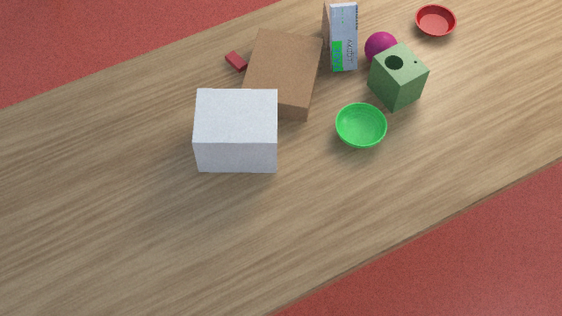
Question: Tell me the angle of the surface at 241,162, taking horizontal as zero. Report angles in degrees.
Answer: 90 degrees.

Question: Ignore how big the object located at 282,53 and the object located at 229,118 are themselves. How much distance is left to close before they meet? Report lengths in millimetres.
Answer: 9 millimeters.

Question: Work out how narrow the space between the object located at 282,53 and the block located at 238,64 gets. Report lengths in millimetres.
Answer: 8 millimeters.

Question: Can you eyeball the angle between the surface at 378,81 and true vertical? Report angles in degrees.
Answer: 0 degrees.

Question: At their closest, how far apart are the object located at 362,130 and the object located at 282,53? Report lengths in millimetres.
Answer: 46 millimeters.

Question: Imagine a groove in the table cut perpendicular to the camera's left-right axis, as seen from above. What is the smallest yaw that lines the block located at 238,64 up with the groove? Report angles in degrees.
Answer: 43 degrees.

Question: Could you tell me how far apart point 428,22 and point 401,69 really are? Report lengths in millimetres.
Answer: 196 millimeters.

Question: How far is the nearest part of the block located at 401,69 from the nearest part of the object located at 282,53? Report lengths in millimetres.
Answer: 85 millimeters.

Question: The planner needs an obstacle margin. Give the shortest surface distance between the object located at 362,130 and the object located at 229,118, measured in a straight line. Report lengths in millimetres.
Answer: 92 millimeters.

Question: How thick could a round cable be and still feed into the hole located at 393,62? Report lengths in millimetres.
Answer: 29 millimeters.

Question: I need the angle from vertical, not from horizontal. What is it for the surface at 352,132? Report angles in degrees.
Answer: 90 degrees.

